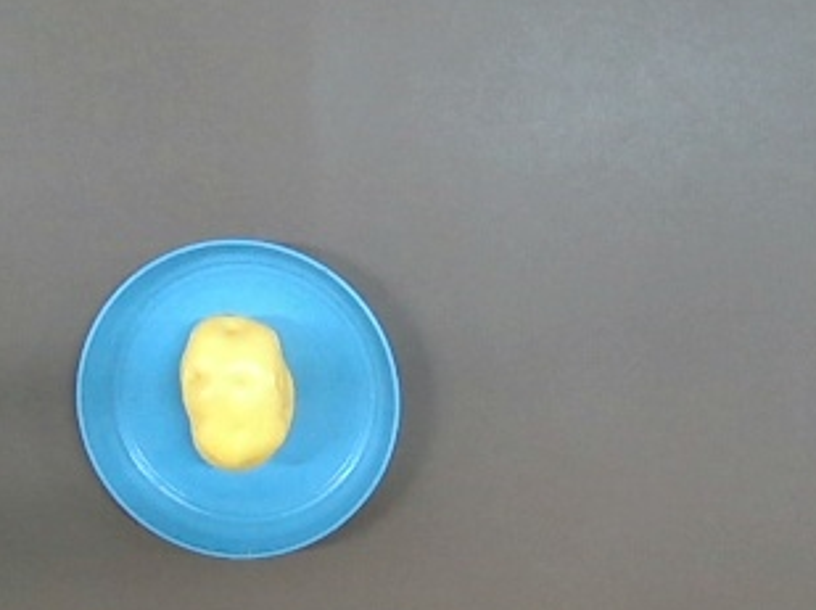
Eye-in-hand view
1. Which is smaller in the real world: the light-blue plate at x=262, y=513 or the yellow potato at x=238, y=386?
The yellow potato
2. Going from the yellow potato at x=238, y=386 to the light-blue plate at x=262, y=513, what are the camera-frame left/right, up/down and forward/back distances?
Right 4 millimetres, down 82 millimetres, forward 62 millimetres
